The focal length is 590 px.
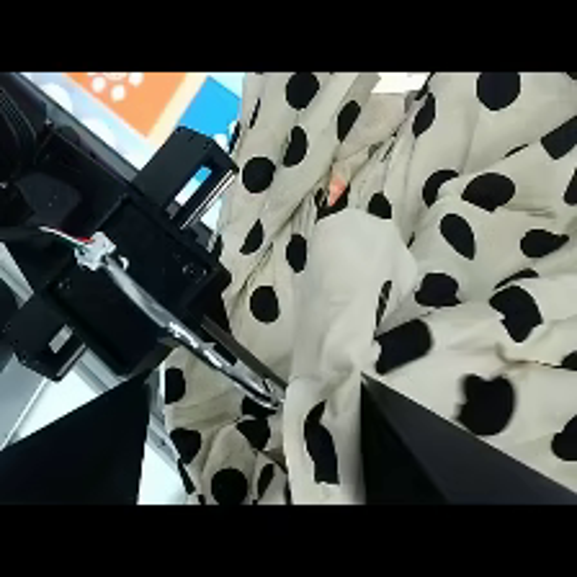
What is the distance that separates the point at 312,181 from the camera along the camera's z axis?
1.350ft

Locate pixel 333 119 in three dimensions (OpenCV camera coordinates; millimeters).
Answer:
(57, -138, 408)

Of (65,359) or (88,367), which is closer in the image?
(65,359)

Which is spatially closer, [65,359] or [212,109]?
[65,359]

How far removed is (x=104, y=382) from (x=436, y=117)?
337 millimetres

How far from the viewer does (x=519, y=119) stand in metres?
0.355

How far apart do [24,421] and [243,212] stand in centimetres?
28.3

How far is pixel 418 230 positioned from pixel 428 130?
64mm

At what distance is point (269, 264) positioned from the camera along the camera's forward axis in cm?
42.0

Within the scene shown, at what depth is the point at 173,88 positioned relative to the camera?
493 millimetres

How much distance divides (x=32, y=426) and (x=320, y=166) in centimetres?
34.6

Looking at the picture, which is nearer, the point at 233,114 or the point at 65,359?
the point at 65,359

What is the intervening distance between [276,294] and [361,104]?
0.146 metres

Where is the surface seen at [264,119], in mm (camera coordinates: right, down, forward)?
(10, -145, 428)

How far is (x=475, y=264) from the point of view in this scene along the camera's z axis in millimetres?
365

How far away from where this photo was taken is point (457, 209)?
0.367 m

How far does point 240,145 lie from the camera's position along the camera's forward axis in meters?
0.434

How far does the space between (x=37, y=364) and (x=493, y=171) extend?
0.285 metres

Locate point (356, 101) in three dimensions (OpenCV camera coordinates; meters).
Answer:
(0.074, -0.152, 0.411)

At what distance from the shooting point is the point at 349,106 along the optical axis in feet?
1.344

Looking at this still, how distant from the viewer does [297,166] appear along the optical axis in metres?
0.412
